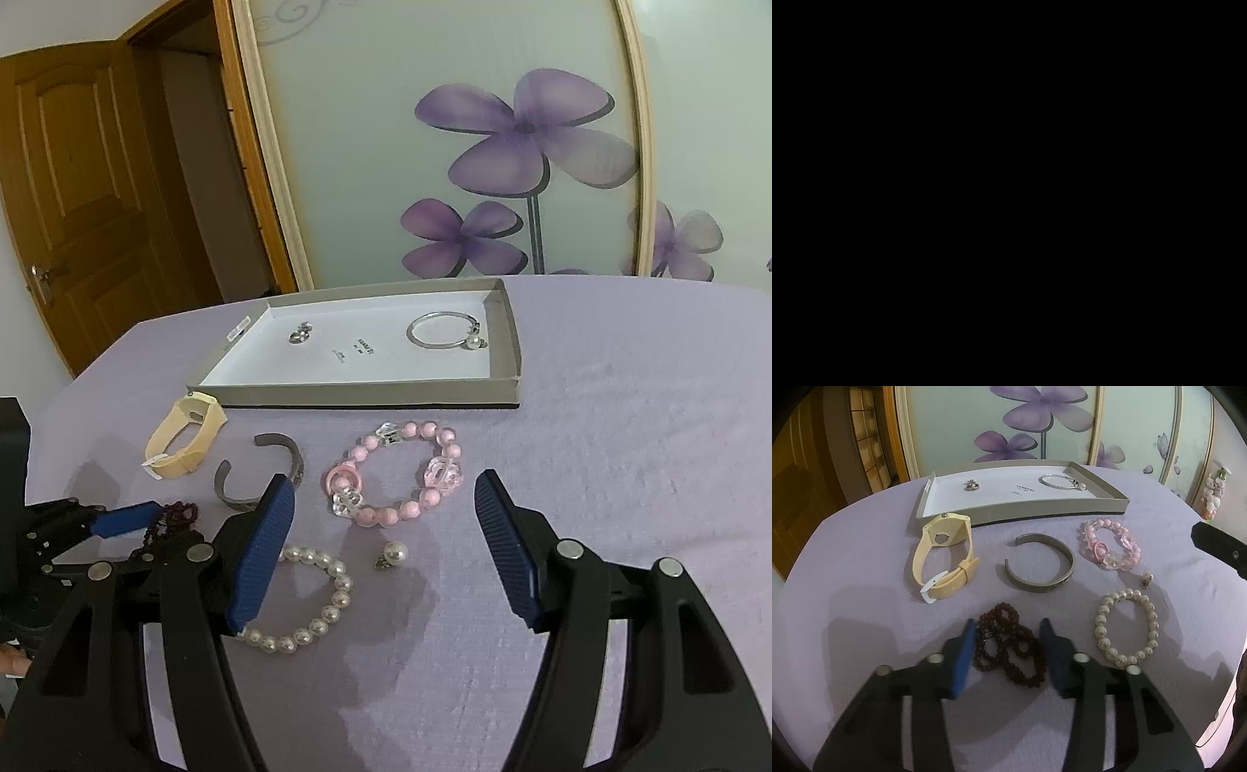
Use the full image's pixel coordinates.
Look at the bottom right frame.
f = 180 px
Question: Range to the lavender-covered counter at pixel (x=861, y=594)?
A) 14.3 centimeters B) 29.3 centimeters
Answer: A) 14.3 centimeters

Question: Range to the cream-yellow wristwatch at pixel (x=944, y=561)?
A) 16.9 centimeters B) 7.9 centimeters
Answer: A) 16.9 centimeters

Question: Range to the spot at (x=982, y=527)?
A) 20.1 centimeters B) 42.6 centimeters
Answer: A) 20.1 centimeters

